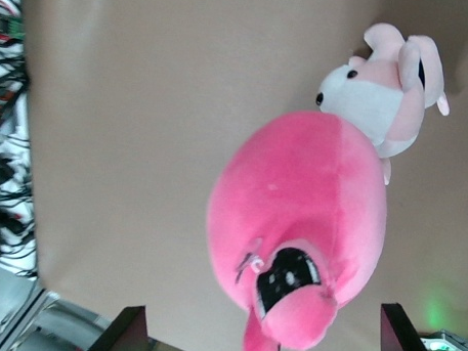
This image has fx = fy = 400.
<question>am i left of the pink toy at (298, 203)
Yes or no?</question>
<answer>Yes</answer>
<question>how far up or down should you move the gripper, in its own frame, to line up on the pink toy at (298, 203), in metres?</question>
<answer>Up by 0.019m</answer>
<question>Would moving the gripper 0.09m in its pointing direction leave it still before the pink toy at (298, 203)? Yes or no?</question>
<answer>Yes</answer>
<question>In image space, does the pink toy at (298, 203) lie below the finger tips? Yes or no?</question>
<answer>No</answer>
